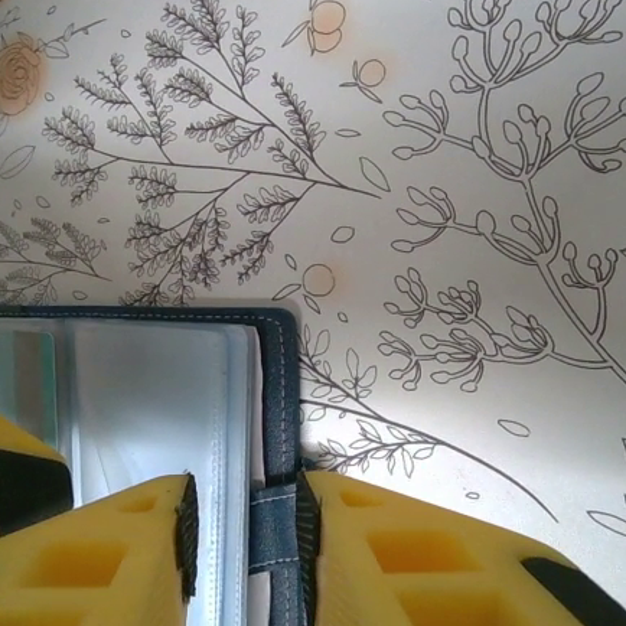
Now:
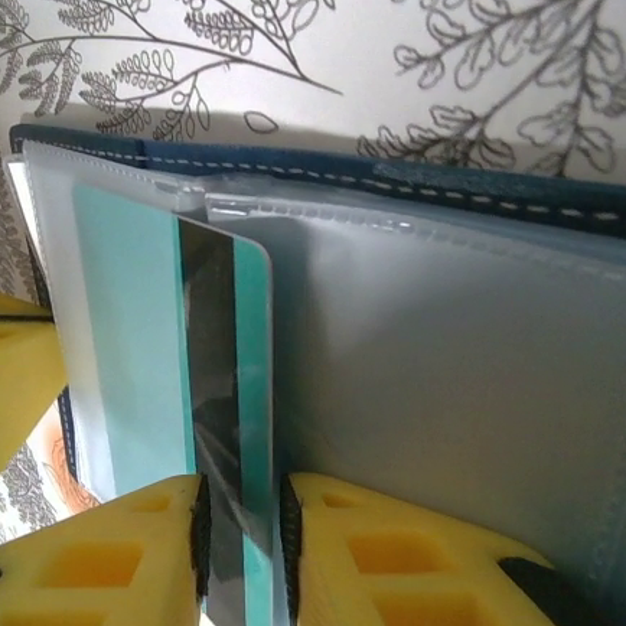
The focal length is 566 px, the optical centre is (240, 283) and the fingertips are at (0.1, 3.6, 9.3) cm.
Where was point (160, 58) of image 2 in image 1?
[33, 270]
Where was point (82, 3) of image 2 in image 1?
out of view
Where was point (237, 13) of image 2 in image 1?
[69, 251]
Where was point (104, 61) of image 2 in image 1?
[1, 272]
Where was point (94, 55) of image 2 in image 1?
out of view
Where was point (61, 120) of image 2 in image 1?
out of view
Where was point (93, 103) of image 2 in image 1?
out of view
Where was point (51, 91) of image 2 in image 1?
out of view
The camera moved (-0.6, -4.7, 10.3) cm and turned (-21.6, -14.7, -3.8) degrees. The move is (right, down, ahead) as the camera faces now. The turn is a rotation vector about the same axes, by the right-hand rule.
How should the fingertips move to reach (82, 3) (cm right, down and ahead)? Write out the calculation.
In image 1: out of view, so can't triangulate
Depth: about 10.6 cm
Right of the camera = (x - centre x) * depth / focal length = (82 - 240) * 10.6 / 566 = -3.0 cm
Down from the camera = (y - centre y) * depth / focal length = (3 - 283) * 10.6 / 566 = -5.2 cm
From the fingertips = (right, down, depth) - fingertips = (-3.0, -5.2, 10.6) - (0.1, 3.6, 9.3) = (-3.1, -8.8, 1.3) cm
Between the fingers? no
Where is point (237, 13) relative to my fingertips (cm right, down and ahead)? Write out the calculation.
In image 1: (69, 251)
Lens distortion: small, but the point shifts too little to triangulate reliably
Depth: about 8.2 cm
Right of the camera = (x - centre x) * depth / focal length = (237 - 240) * 8.2 / 566 = 0.0 cm
Down from the camera = (y - centre y) * depth / focal length = (13 - 283) * 8.2 / 566 = -3.9 cm
From the fingertips = (right, down, depth) - fingertips = (0.0, -3.9, 8.2) - (0.1, 3.6, 9.3) = (-0.1, -7.5, -1.1) cm
Between the fingers? no
